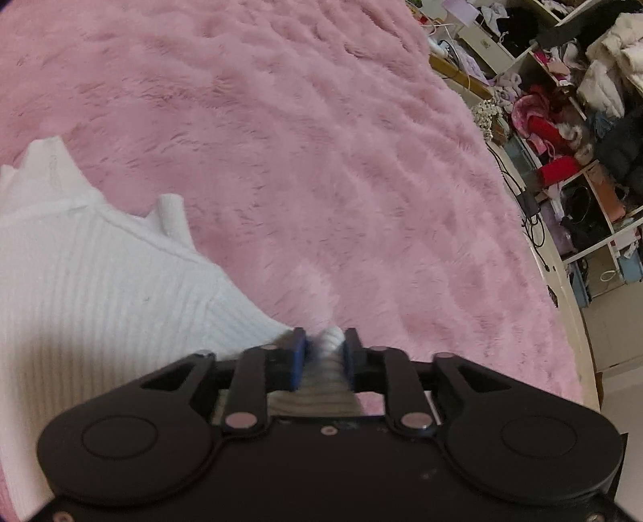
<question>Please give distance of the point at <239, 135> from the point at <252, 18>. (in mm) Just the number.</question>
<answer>269</answer>
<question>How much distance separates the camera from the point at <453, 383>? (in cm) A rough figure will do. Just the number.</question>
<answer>7</answer>
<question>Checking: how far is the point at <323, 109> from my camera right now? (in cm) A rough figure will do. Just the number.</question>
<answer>28</answer>
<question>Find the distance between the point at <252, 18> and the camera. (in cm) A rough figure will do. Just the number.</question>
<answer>31</answer>
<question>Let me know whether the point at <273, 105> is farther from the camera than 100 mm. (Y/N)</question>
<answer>Y</answer>
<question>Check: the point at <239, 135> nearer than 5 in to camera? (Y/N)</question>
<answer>N</answer>
